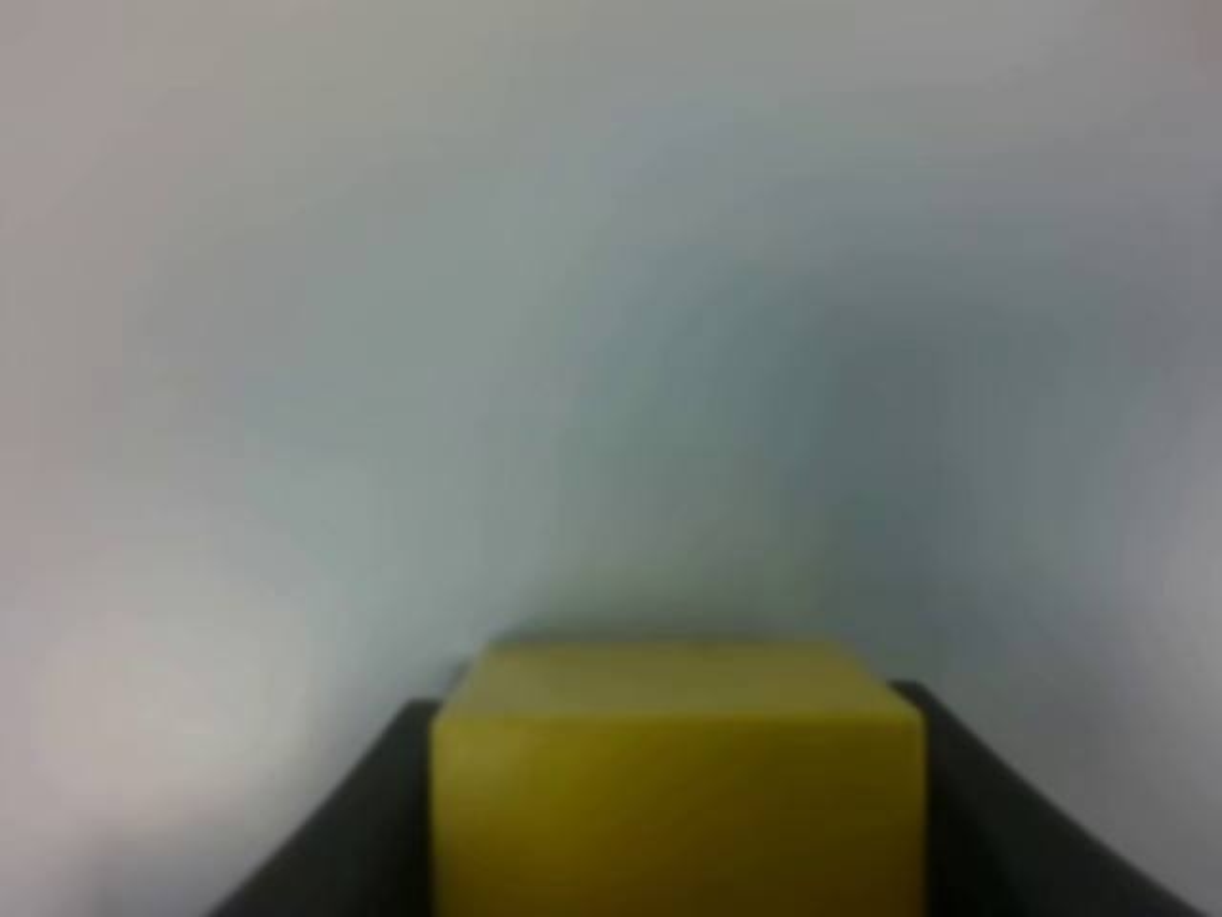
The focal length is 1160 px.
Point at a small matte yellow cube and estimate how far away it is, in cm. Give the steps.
Pixel: (617, 778)
Opposite edges: (432, 779), (923, 779)
Size in pixels = 923 - 432 = 491 px
Real size ≈ 4.0 cm
Distance = focal length * real size / size in pixels = 1160 * 4.0 / 491 = 9.5 cm
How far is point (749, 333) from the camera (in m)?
0.139
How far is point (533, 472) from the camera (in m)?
0.135
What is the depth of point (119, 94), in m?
0.134
